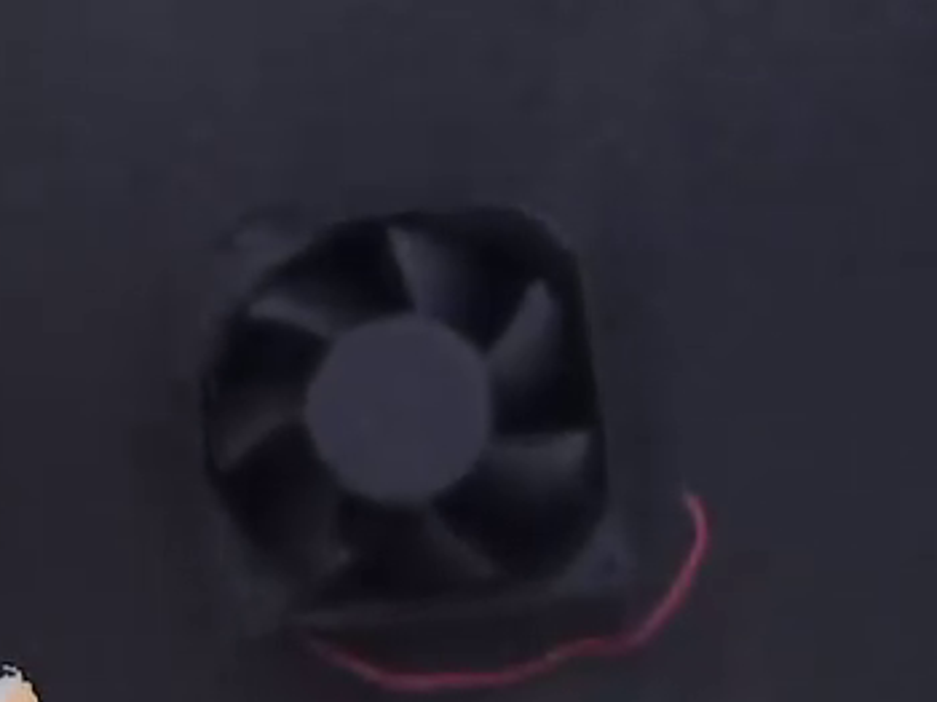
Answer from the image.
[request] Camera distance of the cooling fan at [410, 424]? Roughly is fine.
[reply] Approx. 33 cm
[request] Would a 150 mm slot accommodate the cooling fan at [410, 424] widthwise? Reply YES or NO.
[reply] YES
